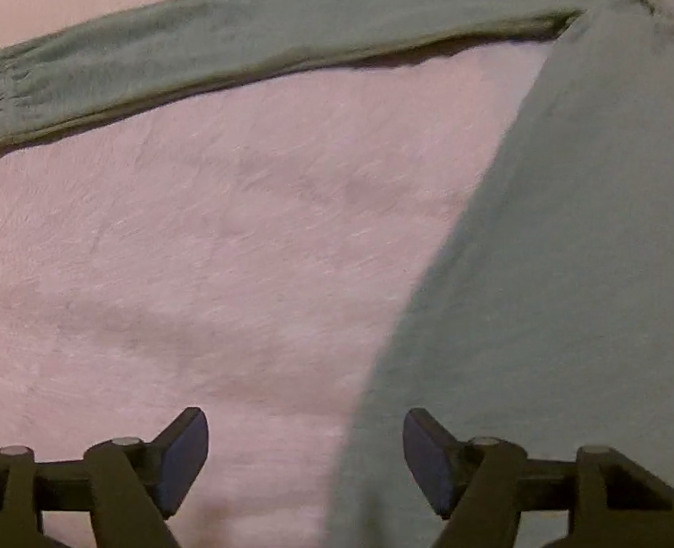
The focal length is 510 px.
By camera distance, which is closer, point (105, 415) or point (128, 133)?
point (105, 415)

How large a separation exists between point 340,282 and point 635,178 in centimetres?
27.4

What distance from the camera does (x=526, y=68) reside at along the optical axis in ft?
1.410

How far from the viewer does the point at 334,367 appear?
27.3 cm

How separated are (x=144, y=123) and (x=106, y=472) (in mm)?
319

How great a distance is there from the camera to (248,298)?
0.288 m

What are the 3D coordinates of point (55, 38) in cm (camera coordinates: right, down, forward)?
(-25.8, -22.7, 38.8)

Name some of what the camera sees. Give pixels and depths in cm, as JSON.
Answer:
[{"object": "pink bed cover", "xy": [81, 286], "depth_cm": 27.8}]

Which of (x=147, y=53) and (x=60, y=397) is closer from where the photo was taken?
(x=60, y=397)

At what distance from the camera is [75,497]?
8.4 centimetres

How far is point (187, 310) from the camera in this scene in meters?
0.279

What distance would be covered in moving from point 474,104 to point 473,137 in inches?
1.64

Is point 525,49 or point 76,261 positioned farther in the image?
point 525,49

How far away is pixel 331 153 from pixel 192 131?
0.332 ft

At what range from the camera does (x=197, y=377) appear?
26.4 centimetres

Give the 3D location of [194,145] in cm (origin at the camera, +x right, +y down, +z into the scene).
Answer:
(-9.9, -9.1, 34.1)

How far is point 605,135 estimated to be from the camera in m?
0.388

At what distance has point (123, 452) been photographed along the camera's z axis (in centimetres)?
9.5
